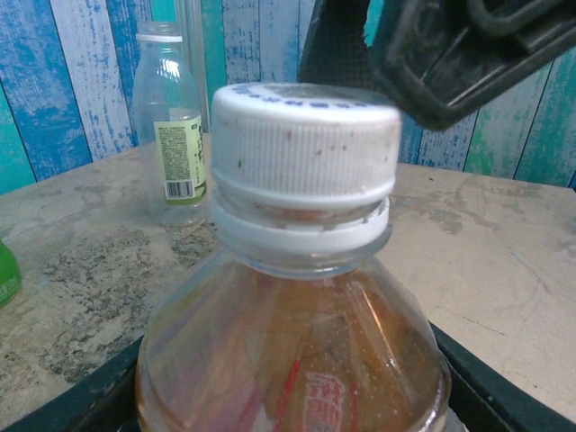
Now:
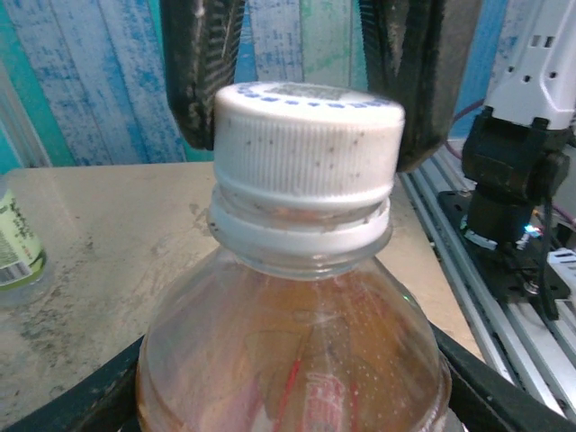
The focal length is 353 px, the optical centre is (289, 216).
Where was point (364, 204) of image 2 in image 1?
moved
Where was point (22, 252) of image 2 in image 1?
[194, 173]
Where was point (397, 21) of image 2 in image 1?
moved
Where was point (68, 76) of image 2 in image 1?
[251, 57]
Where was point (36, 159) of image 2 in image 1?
hidden
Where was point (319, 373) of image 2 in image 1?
moved
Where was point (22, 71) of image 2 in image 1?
[216, 48]
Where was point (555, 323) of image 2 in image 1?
out of view
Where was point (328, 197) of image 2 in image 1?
moved
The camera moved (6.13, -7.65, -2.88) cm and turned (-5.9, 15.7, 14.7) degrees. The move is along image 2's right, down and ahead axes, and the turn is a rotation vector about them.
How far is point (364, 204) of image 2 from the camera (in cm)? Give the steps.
In image 1: it moved, so can't triangulate
Depth ≈ 5.0 cm
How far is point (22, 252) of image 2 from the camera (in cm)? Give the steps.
In image 1: (194, 173)
Lens distortion: small
Without the rotation = (194, 173) rotated by (5.9, -15.7, -14.7) degrees = (63, 171)
Parallax in y = 171 − 252 = -81 px
Pixels from centre = 171 − 216 = -45 px
Depth = (focal length × move down − pixels from centre × move ahead) ÷ parallax = (353 × (-7.65) − (-45) × (-2.88)) ÷ (-81) = (-2700.45 − 129.6) ÷ (-81) = -2830.05 ÷ (-81) = 34.9 cm
